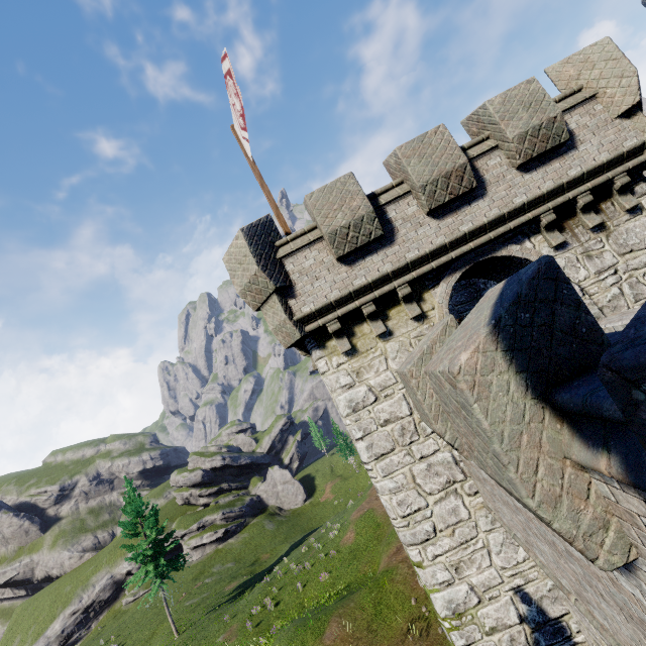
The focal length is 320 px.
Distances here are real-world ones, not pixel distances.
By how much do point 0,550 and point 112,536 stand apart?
20.0m

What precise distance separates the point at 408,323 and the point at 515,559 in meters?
5.88

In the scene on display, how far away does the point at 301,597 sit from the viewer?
80.4 feet

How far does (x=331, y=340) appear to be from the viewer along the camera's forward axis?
855cm

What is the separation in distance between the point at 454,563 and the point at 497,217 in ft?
27.2

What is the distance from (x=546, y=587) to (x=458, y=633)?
2.21 m

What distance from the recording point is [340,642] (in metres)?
15.4

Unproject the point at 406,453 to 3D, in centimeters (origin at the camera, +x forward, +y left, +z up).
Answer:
(794, -205, -321)

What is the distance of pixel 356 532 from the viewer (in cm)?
2825

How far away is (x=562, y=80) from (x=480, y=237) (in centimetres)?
494

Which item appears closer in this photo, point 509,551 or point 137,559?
point 509,551

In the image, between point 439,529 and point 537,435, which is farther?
point 439,529

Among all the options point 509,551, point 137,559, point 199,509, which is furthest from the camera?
point 199,509

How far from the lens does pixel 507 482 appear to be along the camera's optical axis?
2754mm

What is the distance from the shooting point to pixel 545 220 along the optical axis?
804 centimetres

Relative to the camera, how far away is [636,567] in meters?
2.49

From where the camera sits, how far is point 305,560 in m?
30.4

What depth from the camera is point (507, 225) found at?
8086mm

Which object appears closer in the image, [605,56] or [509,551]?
[509,551]

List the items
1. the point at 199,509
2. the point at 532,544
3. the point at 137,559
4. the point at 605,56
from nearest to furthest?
the point at 532,544 < the point at 605,56 < the point at 137,559 < the point at 199,509

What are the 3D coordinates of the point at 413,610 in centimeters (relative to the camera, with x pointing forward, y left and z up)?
(1546, -432, -1375)

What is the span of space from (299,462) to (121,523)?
45977 millimetres

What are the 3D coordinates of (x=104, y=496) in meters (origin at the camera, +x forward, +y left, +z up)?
(71.94, 48.67, -38.55)
